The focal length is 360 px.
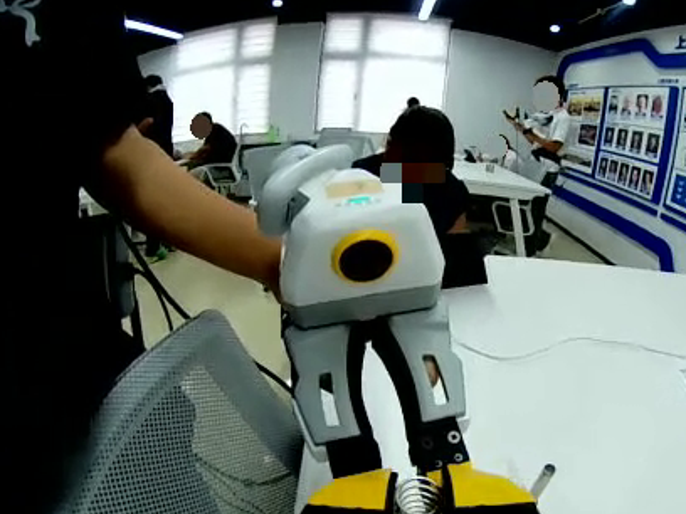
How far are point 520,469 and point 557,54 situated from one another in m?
5.203

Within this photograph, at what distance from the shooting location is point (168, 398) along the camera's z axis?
0.796 feet

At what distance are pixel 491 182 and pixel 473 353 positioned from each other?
1.864m

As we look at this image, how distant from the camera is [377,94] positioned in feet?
13.971

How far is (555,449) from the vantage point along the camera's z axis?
28.5 cm

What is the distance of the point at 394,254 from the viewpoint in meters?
0.144

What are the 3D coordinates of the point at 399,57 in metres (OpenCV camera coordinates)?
(0.580, -2.602, 4.055)

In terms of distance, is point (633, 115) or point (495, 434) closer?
point (495, 434)

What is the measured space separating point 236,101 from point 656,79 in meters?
4.837

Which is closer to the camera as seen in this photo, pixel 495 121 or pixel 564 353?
pixel 564 353

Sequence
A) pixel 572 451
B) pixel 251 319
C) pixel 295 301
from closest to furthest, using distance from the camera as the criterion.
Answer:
pixel 295 301, pixel 572 451, pixel 251 319

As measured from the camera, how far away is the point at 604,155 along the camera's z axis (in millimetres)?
2808

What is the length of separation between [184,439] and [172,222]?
0.589 feet

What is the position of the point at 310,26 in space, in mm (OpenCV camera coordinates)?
(-610, -3085, 4024)

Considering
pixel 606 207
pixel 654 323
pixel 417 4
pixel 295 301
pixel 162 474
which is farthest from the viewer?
pixel 417 4

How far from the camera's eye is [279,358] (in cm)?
175.5

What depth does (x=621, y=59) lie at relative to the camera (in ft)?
7.536

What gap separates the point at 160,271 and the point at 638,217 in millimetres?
4232

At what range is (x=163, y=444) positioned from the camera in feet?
0.732

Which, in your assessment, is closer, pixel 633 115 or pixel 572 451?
pixel 572 451

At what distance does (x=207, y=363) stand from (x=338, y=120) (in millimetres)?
4566

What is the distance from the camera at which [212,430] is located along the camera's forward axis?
10.73 inches

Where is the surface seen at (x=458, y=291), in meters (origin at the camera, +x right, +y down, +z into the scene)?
(0.217, 0.064, 0.645)
